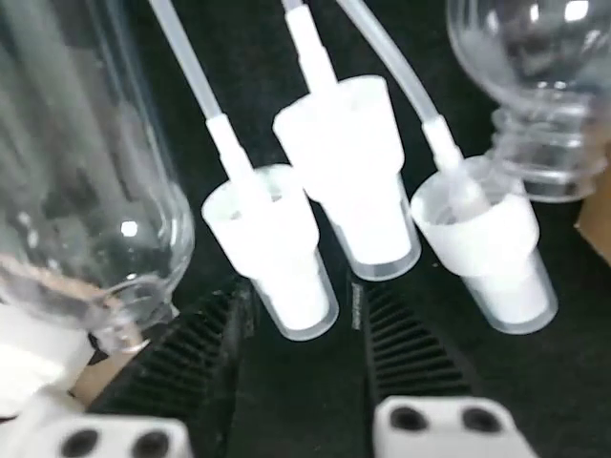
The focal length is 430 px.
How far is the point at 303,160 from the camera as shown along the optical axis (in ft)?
0.297

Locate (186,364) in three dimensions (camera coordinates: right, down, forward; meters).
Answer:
(-0.025, 0.031, 0.095)

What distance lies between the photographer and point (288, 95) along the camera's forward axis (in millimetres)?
102

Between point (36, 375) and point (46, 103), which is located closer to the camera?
point (46, 103)

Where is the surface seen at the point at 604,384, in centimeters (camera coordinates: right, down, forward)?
(9.5, 5.0, 13.4)

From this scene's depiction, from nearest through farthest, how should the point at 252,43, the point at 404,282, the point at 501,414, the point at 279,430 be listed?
the point at 501,414 → the point at 252,43 → the point at 404,282 → the point at 279,430

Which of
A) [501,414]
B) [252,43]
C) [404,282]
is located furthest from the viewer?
[404,282]

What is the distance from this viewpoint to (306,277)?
0.117 metres

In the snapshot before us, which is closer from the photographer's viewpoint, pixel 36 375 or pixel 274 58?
pixel 274 58

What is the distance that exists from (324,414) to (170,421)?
9.1cm

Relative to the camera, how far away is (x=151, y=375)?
9.1 centimetres

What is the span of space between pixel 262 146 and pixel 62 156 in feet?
0.162

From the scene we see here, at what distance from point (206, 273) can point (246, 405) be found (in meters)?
0.056

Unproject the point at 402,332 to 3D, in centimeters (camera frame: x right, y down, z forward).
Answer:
(2.4, 2.5, 9.9)

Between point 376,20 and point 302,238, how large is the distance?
2.08 inches

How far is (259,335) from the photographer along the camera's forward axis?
0.142 m

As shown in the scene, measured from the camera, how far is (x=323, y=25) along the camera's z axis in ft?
0.310

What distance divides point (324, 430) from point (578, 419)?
0.280 ft

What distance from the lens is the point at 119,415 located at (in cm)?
8.2

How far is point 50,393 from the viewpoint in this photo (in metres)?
0.128

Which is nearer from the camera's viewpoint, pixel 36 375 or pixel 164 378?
pixel 164 378

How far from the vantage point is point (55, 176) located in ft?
0.361
